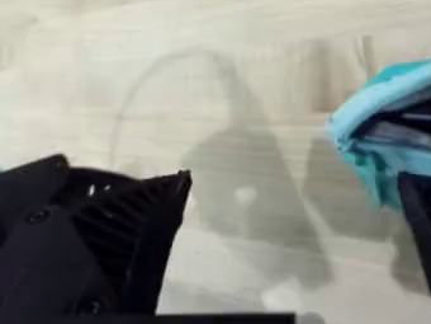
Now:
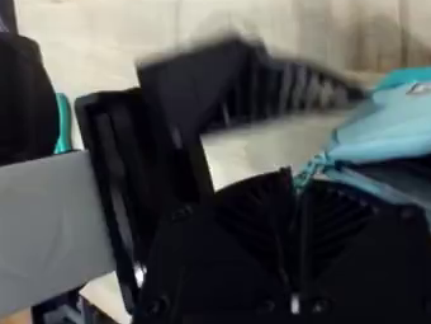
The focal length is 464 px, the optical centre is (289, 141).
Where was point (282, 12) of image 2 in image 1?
[241, 59]
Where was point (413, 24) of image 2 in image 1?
[378, 61]
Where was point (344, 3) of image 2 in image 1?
[306, 44]
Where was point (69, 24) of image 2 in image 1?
[9, 92]
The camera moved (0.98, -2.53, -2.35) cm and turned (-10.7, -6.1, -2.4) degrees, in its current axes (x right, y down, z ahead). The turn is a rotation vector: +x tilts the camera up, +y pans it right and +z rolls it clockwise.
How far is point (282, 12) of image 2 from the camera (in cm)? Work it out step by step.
Same point in image 1: (241, 59)
Lens distortion: small
With the camera's turn undone = (241, 59) rotated by (10.7, 6.1, 2.4) degrees = (295, -35)
Shift in y = -35 - 12 = -47 px
Pixels from centre = -35 - 141 = -176 px
Depth = (focal length * move down - pixels from centre * move ahead) / shift = (464 * (-2.53) - (-176) * (-2.35)) / (-47) = (-1173.92 - 413.6) / (-47) = -1587.52 / (-47) = 33.8 cm
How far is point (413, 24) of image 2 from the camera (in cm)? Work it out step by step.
Same point in image 1: (378, 61)
Lens distortion: small
With the camera's turn undone = (378, 61) rotated by (10.7, 6.1, 2.4) degrees = (442, -31)
Shift in y = -31 - 24 = -55 px
Pixels from centre = -31 - 141 = -172 px
Depth = (focal length * move down - pixels from centre * move ahead) / shift = (464 * (-2.53) - (-172) * (-2.35)) / (-55) = (-1173.92 - 404.2) / (-55) = -1578.12 / (-55) = 28.7 cm
